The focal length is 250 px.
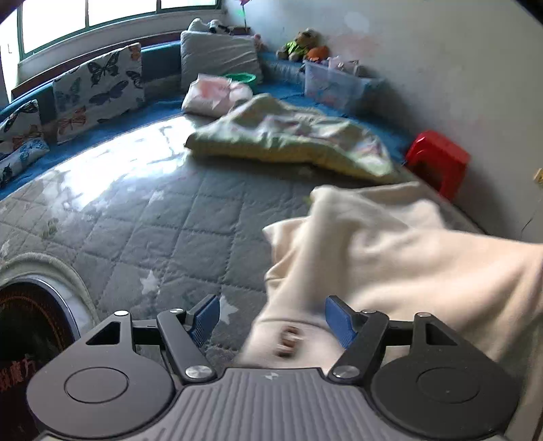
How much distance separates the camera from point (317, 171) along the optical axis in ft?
1.09

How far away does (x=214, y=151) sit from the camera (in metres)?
0.32

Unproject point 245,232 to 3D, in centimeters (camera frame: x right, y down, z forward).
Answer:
(-2.8, -0.6, 24.8)

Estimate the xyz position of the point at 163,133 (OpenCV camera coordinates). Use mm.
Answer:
(-189, -179, 377)

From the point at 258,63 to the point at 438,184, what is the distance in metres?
1.46

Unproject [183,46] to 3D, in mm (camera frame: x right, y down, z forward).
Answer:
(-611, -1290, 1255)

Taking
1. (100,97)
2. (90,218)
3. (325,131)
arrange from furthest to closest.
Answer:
(100,97) → (325,131) → (90,218)

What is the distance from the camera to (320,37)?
4.385ft

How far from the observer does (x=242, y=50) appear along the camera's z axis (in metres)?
1.46

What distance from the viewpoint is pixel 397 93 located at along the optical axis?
1.20 meters

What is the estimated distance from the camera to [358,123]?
1.22 meters

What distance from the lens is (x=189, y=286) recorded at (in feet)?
0.67

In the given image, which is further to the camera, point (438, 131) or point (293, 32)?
point (293, 32)

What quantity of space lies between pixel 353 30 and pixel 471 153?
1044 millimetres

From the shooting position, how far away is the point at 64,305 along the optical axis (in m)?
0.17

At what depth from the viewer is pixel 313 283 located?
16.6 centimetres

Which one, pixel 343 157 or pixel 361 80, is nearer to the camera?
pixel 343 157

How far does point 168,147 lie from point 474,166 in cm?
147.3

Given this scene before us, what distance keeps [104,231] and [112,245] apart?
0.090ft

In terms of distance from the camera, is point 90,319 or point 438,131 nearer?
point 90,319

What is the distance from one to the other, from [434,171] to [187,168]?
1154mm

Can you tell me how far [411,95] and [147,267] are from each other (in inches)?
61.37

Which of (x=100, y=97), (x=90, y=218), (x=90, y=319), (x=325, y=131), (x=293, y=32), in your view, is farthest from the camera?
(x=293, y=32)
